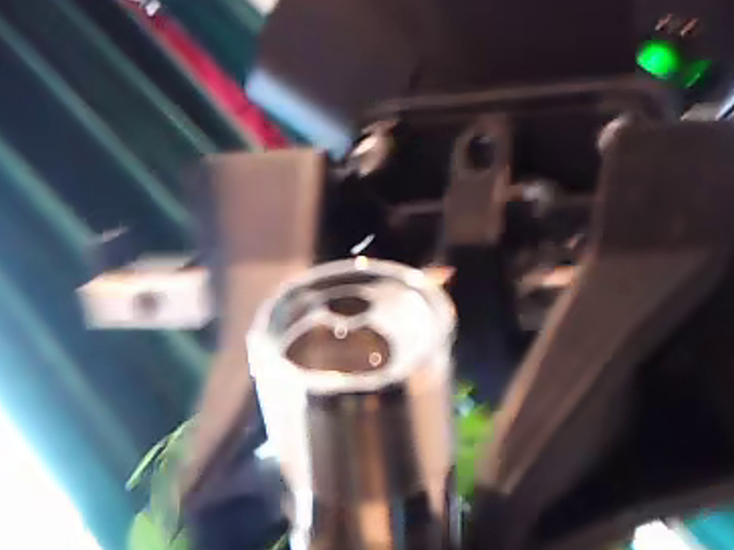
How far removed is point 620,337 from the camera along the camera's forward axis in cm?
12.5

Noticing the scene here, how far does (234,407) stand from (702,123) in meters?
0.08

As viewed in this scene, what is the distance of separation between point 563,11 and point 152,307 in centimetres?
11.2

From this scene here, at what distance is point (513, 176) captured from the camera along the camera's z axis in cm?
18.2

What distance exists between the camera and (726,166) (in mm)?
138

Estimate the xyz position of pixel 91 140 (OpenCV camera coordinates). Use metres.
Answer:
(-0.343, -0.168, 1.158)

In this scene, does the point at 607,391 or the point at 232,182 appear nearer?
the point at 607,391

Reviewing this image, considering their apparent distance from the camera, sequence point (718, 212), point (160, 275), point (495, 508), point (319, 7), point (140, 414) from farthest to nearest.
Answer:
point (140, 414) > point (319, 7) > point (160, 275) > point (718, 212) > point (495, 508)

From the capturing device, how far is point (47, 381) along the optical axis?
0.92 m

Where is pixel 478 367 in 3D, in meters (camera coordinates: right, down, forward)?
(0.021, 0.017, 0.170)

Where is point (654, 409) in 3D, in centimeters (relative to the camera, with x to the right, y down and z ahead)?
(4.8, 2.3, 15.1)

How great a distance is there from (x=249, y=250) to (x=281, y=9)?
108 mm

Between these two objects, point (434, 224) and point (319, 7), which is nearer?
point (434, 224)

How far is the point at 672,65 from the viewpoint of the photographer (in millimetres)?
240

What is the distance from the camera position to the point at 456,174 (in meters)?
0.17

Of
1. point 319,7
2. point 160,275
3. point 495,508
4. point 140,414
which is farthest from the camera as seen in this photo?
point 140,414

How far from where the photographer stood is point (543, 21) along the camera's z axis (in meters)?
0.21

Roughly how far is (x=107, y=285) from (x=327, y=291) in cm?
13.0

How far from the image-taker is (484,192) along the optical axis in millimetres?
168

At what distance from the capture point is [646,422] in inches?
5.95

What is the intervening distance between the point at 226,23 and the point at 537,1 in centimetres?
219.7

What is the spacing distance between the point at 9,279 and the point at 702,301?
0.94 metres

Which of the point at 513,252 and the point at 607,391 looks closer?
the point at 607,391
